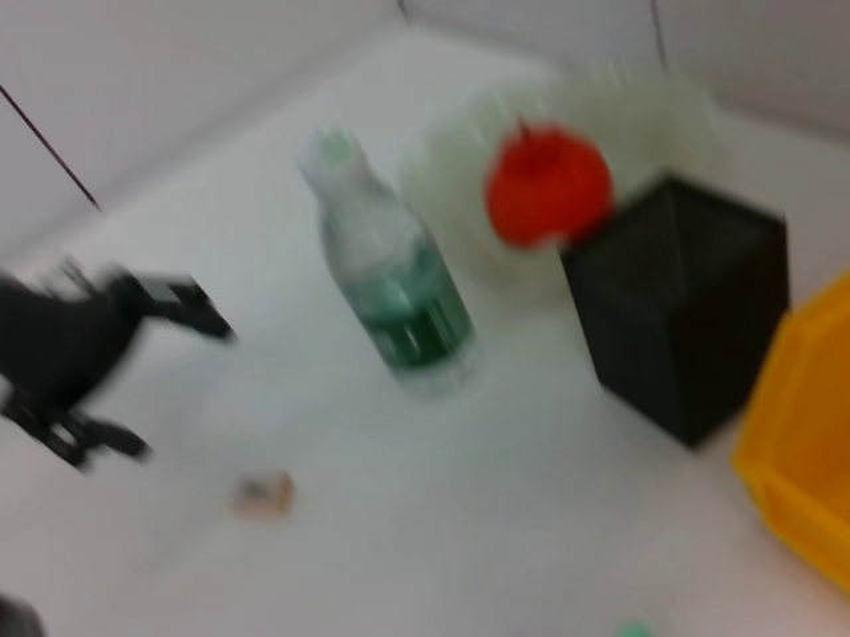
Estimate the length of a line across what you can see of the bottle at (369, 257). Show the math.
Actual span ≈ 5.7 cm
Edge pixels: (333, 279), (424, 225)
Span in pixels = √((424 - 333)² + (279 - 225)²) = 106 px
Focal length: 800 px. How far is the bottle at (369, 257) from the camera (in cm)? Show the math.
Distance = focal length × actual span / span in pixels = 800 × 5.7 / 106 = 43.0 cm
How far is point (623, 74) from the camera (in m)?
0.589
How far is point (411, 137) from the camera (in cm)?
74.2
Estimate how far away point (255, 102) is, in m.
0.893
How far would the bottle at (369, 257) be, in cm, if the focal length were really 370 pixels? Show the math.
Distance = focal length × actual span / span in pixels = 370 × 5.7 / 106 = 19.9 cm
